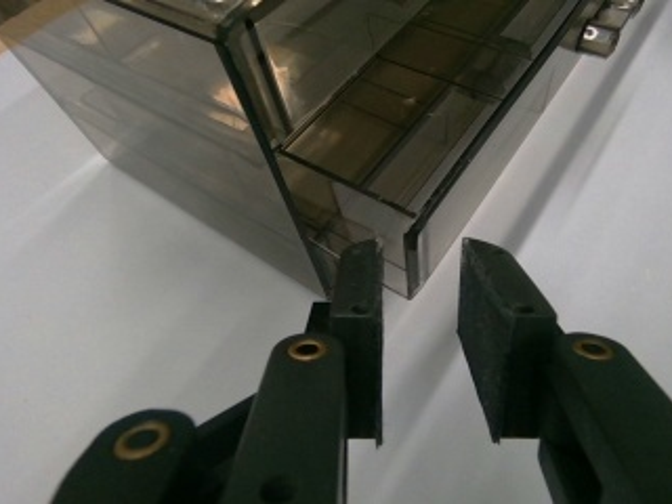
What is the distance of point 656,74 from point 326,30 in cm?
18.2

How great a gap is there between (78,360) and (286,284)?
7.7 cm

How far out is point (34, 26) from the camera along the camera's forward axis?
0.440 feet

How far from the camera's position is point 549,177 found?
17.7 cm

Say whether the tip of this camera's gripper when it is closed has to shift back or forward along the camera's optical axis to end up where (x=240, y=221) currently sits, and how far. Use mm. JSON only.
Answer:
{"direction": "forward", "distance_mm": 43}

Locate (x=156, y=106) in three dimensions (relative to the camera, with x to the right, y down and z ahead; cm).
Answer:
(-4.6, -3.7, 12.1)

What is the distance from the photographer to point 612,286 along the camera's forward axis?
0.15 metres

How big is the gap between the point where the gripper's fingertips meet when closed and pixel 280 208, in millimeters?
39

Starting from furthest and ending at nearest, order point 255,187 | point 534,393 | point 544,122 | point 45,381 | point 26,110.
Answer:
point 26,110 → point 544,122 → point 45,381 → point 255,187 → point 534,393

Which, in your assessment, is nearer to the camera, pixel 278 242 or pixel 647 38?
pixel 278 242

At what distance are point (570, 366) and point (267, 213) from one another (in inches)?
3.49

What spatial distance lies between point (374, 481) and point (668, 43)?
0.24 m

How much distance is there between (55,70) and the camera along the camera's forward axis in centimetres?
15.6

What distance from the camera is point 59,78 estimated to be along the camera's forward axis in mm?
160

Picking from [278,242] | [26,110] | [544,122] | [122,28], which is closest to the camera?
[122,28]

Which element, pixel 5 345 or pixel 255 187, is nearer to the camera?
pixel 255 187

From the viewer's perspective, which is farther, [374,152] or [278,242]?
[374,152]

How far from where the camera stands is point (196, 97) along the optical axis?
10.0cm

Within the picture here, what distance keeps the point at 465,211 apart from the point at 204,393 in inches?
4.27

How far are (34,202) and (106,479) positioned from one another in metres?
0.20

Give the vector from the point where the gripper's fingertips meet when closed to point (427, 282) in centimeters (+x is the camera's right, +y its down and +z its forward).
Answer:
(1.3, 0.3, 4.7)

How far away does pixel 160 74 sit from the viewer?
0.10 metres

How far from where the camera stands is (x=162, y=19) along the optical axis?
0.272 ft

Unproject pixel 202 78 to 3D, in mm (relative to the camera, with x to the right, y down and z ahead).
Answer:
(-26, -34, 91)

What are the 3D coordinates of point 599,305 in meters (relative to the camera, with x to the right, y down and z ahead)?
(0.089, 0.018, 0.147)

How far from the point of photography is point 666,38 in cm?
20.7

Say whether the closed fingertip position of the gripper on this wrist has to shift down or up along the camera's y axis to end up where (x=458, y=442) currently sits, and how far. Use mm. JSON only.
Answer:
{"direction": "down", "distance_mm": 49}
